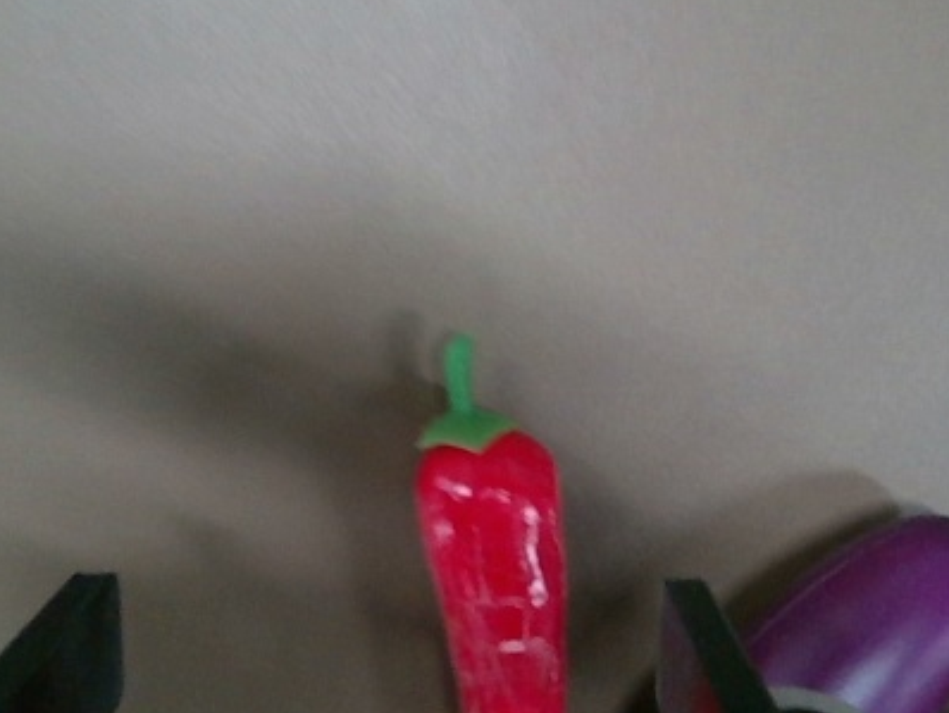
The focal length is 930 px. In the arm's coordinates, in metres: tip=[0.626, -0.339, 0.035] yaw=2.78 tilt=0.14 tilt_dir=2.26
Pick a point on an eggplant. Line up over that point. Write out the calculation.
Eggplant: pixel (873, 630)
Where the gripper would land: (380, 490)
Error right in the picture ≈ 0.103 m
Error up in the picture ≈ -0.025 m
Picture right, in the arm's axes = (cos(yaw), sin(yaw)) = (cos(2.78), sin(2.78)) = (-0.935, 0.354)
Picture up, in the arm's axes = (-sin(yaw), cos(yaw)) = (-0.354, -0.935)
Move = error right × picture right + error up × picture up = 0.103 × (-0.935, 0.354) + (-0.025) × (-0.354, -0.935) = (-0.087, 0.060) m
Goal = tip + move = (0.626, -0.339) + (-0.087, 0.060) = (0.539, -0.279) m
Distance to move = √((-0.087)² + 0.060²) = 0.106 m
Already lined up (within 0.02 m)? 0.106 ≥ 0.02, so no
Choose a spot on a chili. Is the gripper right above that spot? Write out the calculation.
Chili: pixel (494, 611)
Where the gripper would land: (380, 490)
Error right in the picture ≈ 0.022 m
Error up in the picture ≈ -0.016 m
Picture right, in the arm's axes = (cos(yaw), sin(yaw)) = (cos(2.78), sin(2.78)) = (-0.935, 0.354)
Picture up, in the arm's axes = (-sin(yaw), cos(yaw)) = (-0.354, -0.935)
Move = error right × picture right + error up × picture up = 0.022 × (-0.935, 0.354) + (-0.016) × (-0.354, -0.935) = (-0.015, 0.023) m
Goal = tip + move = (0.626, -0.339) + (-0.015, 0.023) = (0.611, -0.316) m
Distance to move = √((-0.015)² + 0.023²) = 0.027 m
Lined up (within 0.02 m)? 0.027 ≥ 0.02, so no
